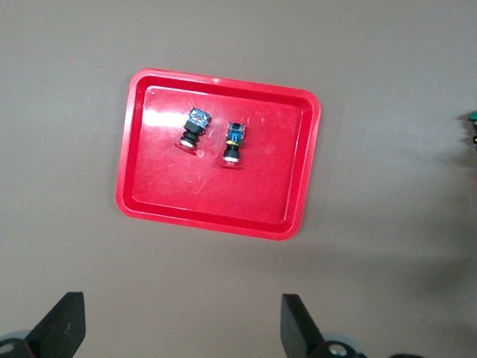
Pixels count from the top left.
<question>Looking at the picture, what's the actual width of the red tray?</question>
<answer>334 mm</answer>
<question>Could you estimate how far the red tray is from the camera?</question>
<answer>620 mm</answer>
